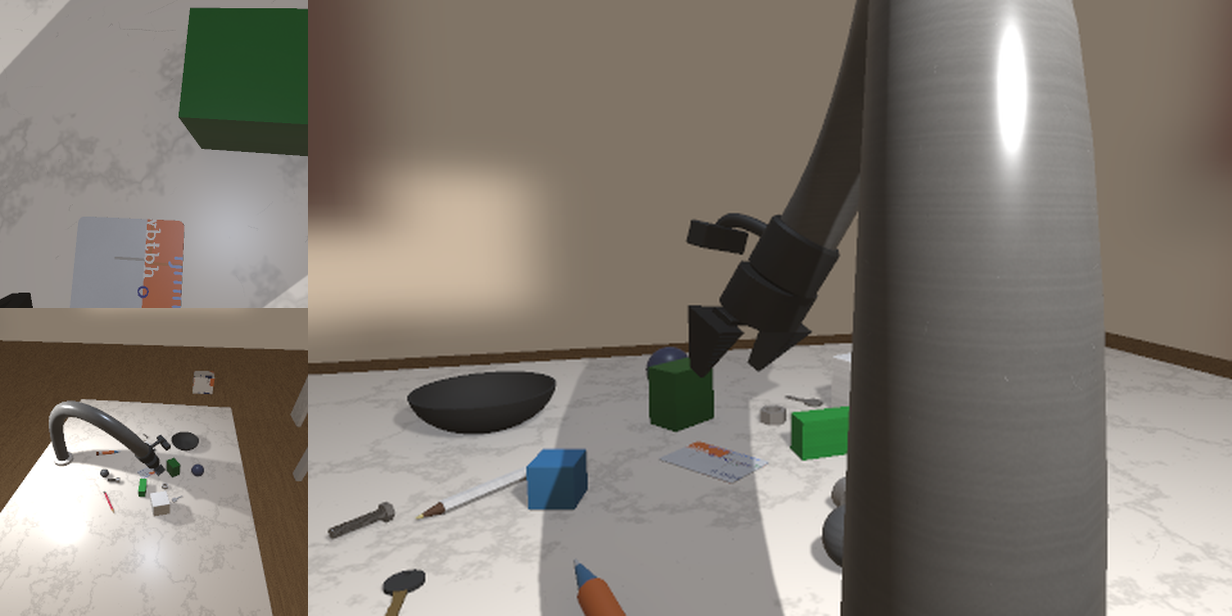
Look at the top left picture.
how far is the block at (267, 79) from the spot at (18, 161) in real life Answer: Straight line: 5.7 inches.
Give me the depth of the block at (267, 79). Answer: 4.8 inches from the camera.
Check whether the distance from the camera to the card at (126, 279) exceeds 6 inches. Answer: Yep
